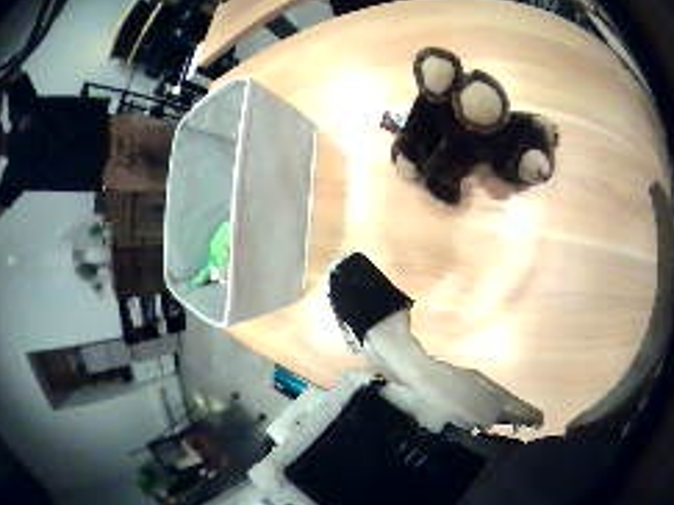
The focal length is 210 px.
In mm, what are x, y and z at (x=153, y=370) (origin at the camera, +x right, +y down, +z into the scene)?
(-2524, 1800, 2050)

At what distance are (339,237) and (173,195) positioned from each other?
0.327 metres

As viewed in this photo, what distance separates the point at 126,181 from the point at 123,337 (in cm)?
211.0

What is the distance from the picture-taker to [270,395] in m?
1.568

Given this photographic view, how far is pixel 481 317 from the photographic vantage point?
0.247 meters

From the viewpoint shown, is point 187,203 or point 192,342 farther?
point 192,342

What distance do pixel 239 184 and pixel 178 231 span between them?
0.797 feet

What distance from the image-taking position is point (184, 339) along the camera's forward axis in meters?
2.287

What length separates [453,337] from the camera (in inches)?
10.39

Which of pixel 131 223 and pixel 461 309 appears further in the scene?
pixel 131 223

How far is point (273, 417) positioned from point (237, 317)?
201.8 cm

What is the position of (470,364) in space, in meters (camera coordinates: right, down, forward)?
(0.192, 0.156, 0.253)

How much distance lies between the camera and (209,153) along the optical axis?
364mm

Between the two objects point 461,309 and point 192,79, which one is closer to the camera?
point 461,309

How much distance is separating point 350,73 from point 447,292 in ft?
1.256

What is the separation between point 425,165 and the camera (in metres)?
0.237

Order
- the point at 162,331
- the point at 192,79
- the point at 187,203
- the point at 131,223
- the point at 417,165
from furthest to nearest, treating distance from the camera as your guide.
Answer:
1. the point at 162,331
2. the point at 131,223
3. the point at 192,79
4. the point at 187,203
5. the point at 417,165

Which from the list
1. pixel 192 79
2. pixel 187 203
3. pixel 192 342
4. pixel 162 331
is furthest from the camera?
pixel 192 342

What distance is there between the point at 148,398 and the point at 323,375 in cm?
370.0

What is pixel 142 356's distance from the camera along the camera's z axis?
180.3cm

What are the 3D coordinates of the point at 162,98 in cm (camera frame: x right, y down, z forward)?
(-184.5, -171.4, 140.9)

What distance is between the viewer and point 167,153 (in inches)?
30.23

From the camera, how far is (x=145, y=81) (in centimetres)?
133.8
